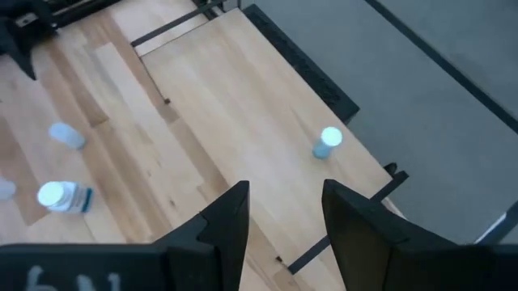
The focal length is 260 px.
Input: How far forward of the tool tip is the small pale-blue-capped bottle located at (332, 137), along the tool axis? Answer in centimetres. Answer in JSON.
Output: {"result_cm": 21.5}
Input: need to line the fingers up with the small pale-blue-capped bottle located at (332, 137), which way, left or right? Answer in JSON.
Output: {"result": "right"}
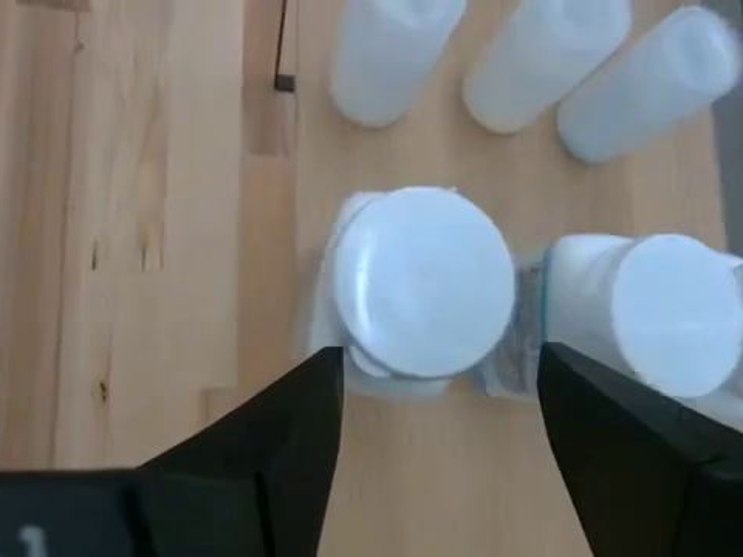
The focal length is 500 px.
Input: How far forward of the tool tip is the white bottle located at (561, 36), along the tool axis? Answer in centimetres. Answer in JSON.
Output: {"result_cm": 7.7}
Input: need to line the fingers up with the white bottle located at (561, 36), which way, left or right? Answer in JSON.
Output: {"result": "right"}
